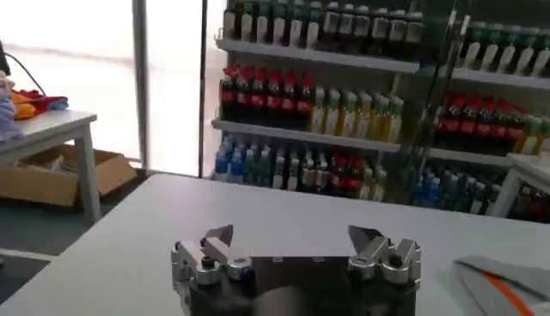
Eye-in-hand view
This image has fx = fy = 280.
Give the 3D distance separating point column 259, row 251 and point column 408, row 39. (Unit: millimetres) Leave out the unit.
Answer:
1186
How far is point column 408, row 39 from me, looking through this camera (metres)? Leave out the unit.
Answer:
1.210
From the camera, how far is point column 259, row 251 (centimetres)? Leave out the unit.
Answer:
42.0
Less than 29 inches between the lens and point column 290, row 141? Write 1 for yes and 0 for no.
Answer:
0
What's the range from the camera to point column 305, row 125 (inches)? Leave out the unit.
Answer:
53.1
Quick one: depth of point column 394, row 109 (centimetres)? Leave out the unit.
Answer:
129.0
